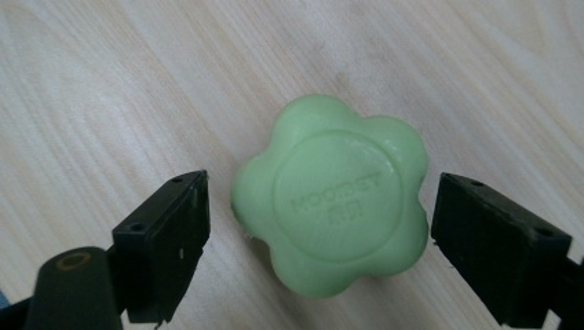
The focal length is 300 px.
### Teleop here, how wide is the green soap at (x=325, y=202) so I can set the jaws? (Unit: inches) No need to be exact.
2

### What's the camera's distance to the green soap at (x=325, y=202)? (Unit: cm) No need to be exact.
9

